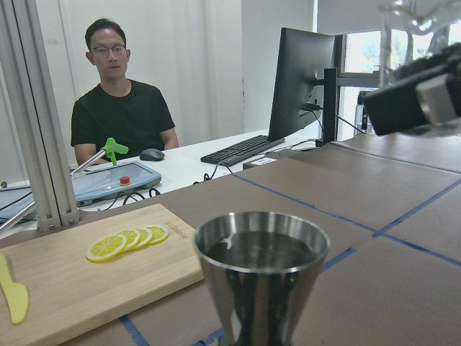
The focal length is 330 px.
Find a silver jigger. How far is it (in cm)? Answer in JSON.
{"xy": [261, 259], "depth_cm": 14.2}
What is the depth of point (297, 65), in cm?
101.4
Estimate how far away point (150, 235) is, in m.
0.52
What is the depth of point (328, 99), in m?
1.14
